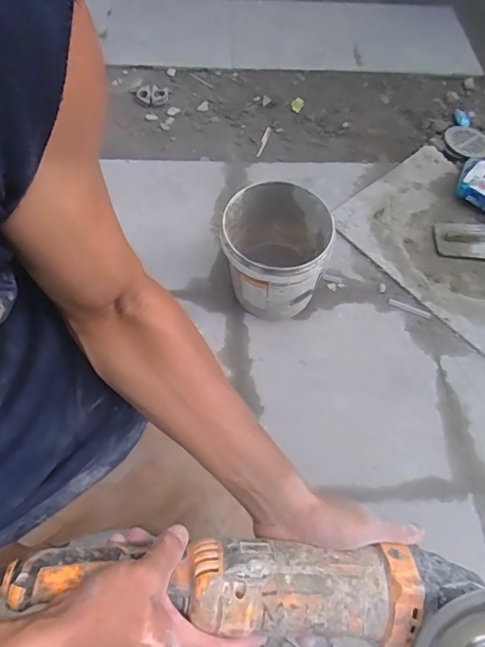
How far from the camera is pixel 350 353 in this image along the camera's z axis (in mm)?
1328

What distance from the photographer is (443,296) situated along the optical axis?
1374 millimetres

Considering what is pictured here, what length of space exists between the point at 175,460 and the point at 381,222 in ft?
3.879

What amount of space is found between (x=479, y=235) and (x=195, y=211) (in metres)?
0.964

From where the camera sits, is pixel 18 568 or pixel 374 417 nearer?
pixel 18 568

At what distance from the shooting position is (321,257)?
1.124m

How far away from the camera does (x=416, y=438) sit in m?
1.232

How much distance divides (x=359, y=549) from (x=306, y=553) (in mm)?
46

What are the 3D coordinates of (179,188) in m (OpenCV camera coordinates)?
(-0.235, -0.514, 1.697)

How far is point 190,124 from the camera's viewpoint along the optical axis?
6.078 ft

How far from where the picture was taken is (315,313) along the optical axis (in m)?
1.391

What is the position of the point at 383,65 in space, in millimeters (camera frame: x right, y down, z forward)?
(621, -1136, 1910)

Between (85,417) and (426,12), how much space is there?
205.2 centimetres

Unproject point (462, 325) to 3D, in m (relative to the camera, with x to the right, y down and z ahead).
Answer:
(0.653, 0.004, 1.340)

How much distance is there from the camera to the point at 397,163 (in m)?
1.621

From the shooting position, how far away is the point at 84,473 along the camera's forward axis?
0.478m

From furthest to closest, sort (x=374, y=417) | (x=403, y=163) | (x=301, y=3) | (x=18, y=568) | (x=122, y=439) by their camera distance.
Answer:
(x=301, y=3)
(x=403, y=163)
(x=374, y=417)
(x=122, y=439)
(x=18, y=568)

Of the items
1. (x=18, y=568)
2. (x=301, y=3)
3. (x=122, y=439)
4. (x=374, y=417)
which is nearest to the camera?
(x=18, y=568)

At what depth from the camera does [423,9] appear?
1.708 metres

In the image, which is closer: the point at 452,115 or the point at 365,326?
the point at 365,326

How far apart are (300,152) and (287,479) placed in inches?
60.54

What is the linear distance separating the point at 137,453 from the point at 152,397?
162 mm

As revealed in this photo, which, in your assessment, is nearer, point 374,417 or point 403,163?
point 374,417
